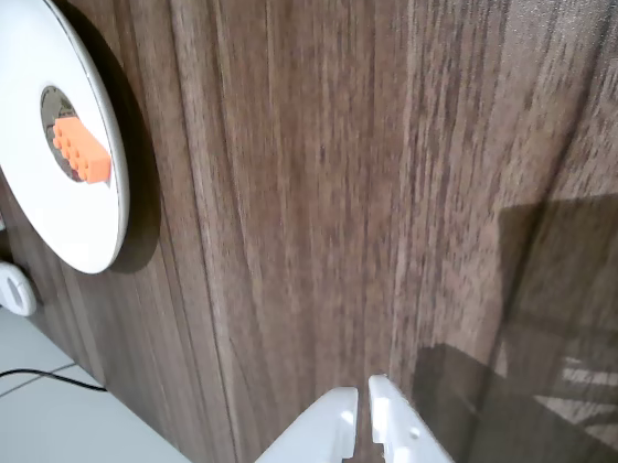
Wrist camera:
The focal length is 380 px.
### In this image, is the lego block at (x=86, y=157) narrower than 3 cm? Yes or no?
yes

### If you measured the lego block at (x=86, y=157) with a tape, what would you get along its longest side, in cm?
4.2 cm

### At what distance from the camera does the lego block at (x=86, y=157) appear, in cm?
20.3 cm

